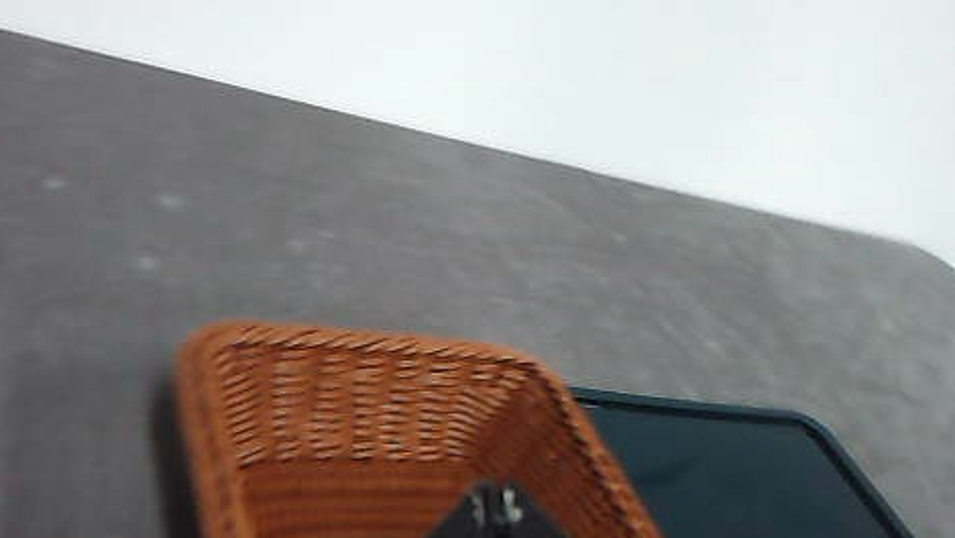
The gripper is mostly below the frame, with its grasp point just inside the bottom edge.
Horizontally, the basket @ (361,451) is offset from the gripper to the left.
